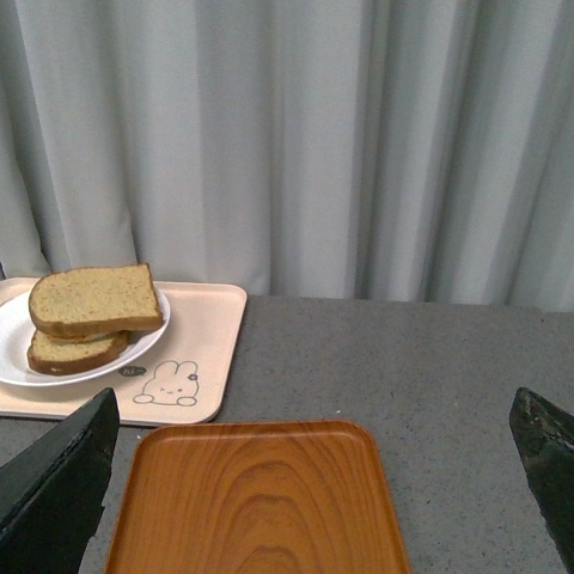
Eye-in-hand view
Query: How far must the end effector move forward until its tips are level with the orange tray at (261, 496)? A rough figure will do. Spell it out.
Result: Eighteen centimetres
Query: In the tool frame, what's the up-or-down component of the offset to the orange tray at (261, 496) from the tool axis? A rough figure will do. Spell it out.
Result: Down twenty-eight centimetres
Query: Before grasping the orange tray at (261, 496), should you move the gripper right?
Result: No
